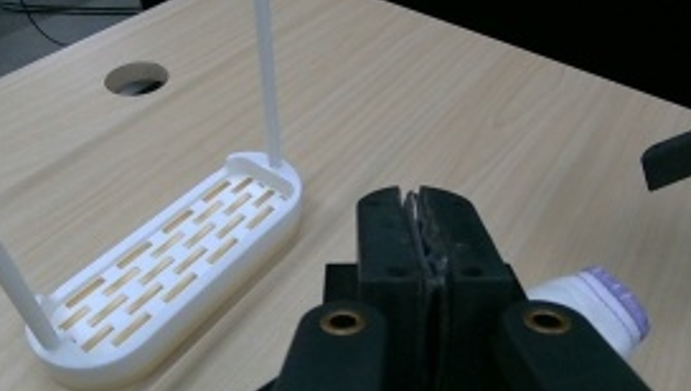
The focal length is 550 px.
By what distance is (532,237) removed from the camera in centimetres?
34.5

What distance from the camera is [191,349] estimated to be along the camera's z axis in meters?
0.28

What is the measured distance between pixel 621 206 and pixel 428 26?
0.26 meters

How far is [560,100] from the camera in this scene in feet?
1.48

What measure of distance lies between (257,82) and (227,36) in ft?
0.26

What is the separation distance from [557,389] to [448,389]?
0.081ft

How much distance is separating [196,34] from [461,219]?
0.46 m

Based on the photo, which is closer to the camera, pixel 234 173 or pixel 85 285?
pixel 85 285

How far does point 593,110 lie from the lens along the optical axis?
1.456 feet

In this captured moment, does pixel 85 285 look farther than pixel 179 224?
No

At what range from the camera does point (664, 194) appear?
0.38 meters

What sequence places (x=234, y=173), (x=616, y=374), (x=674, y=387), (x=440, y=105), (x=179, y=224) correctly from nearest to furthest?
(x=616, y=374), (x=674, y=387), (x=179, y=224), (x=234, y=173), (x=440, y=105)

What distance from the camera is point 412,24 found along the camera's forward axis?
53.1cm

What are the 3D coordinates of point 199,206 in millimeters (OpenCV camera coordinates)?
(-87, 7, 335)

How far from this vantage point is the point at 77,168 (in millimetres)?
371

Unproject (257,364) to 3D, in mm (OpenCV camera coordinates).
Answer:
(-43, 84, 277)

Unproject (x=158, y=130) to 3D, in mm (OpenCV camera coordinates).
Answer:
(-135, -47, 403)

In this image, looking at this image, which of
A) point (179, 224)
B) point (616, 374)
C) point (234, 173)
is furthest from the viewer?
point (234, 173)

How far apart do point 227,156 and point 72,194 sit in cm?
10.0

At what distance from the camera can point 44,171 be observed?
0.37m

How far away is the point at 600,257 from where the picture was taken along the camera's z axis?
335 mm

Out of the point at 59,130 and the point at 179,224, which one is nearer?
the point at 179,224

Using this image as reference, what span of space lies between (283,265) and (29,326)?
0.13 m
